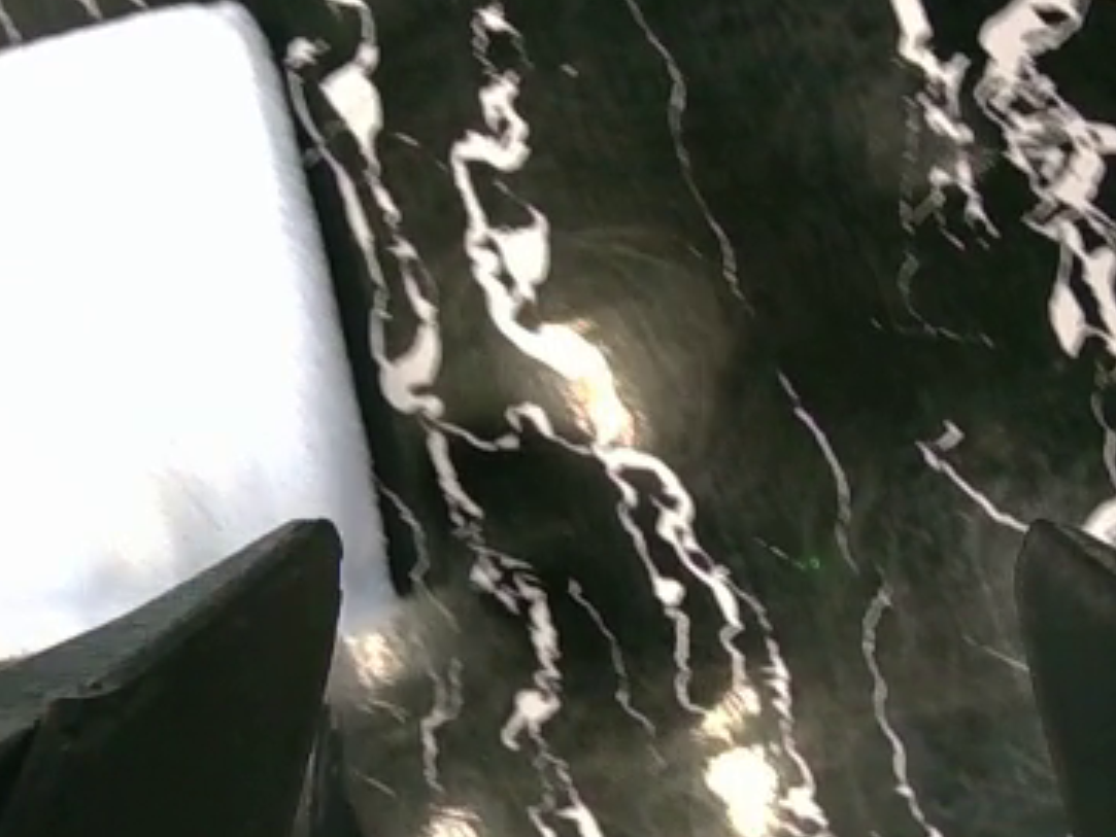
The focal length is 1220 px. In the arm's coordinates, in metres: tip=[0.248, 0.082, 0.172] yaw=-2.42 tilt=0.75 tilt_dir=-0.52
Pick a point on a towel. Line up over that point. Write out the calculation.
Towel: at (20, 359)
Going straight down, the gripper lands at: (866, 366)
Offset right in the image ≈ -0.247 m
Offset up in the image ≈ -0.004 m
Image right, in the arm's axes = (cos(yaw), sin(yaw)) = (cos(-2.42), sin(-2.42)) = (-0.751, -0.661)
Image up, in the arm's axes = (-sin(yaw), cos(yaw)) = (0.661, -0.751)
Move = offset right × image right + offset up × image up = -0.247 × (-0.751, -0.661) + (-0.004) × (0.661, -0.751) = (0.183, 0.166) m
Goal = tip + move = (0.248, 0.082) + (0.183, 0.166) = (0.431, 0.248) m
Length of the move = √(0.183² + 0.166²) = 0.247 m
Lined up to begin with (within 0.02 m)? 0.247 ≥ 0.02, so no
